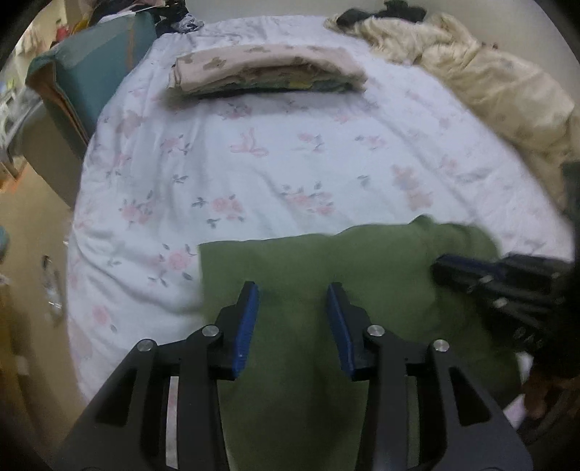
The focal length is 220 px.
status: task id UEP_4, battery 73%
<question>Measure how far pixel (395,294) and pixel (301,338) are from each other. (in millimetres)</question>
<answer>~66 millimetres</answer>
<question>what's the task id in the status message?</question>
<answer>it's UEP_4</answer>
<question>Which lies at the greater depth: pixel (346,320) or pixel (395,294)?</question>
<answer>pixel (395,294)</answer>
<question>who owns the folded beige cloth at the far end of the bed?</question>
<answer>i can't tell who owns it from a photo.</answer>
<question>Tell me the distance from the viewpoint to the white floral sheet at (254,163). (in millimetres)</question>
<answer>~253 millimetres</answer>
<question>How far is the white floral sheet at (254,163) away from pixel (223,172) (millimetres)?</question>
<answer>~38 millimetres</answer>
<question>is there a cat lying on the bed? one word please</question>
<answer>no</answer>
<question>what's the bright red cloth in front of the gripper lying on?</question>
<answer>the cloth in front of the gripper is actually dark green, and it's lying on a floral sheet.</answer>
